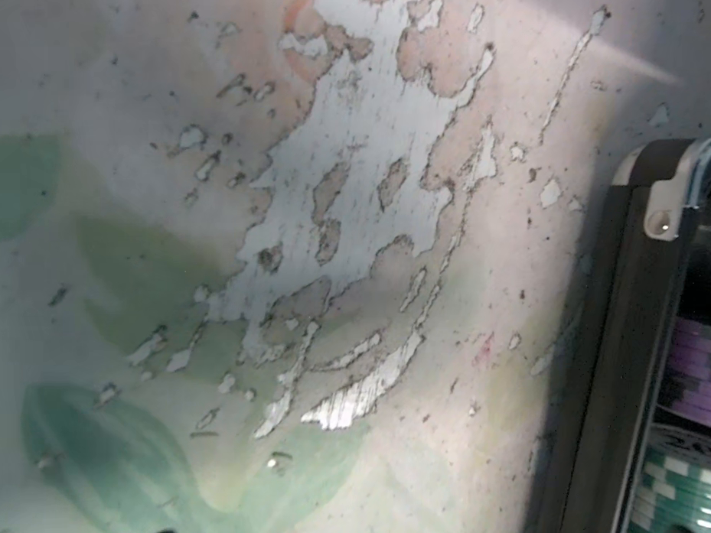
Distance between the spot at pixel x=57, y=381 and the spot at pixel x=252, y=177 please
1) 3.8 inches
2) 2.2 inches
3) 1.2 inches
2
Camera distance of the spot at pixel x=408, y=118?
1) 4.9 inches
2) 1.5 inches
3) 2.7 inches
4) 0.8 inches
1
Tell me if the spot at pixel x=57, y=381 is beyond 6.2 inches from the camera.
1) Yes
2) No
2
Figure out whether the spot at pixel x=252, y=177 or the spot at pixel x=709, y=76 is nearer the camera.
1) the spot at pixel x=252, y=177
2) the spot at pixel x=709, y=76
1
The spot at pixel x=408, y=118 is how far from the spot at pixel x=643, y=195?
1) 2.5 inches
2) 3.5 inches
1
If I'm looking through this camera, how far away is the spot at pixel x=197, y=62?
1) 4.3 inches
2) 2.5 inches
1
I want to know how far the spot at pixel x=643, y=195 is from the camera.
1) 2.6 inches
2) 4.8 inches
2
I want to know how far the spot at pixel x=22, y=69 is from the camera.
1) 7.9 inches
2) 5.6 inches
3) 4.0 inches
3
